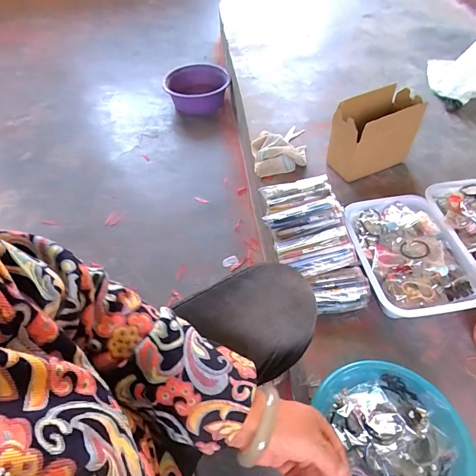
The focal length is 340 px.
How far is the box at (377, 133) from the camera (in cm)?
88.4
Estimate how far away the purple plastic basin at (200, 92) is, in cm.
147.9
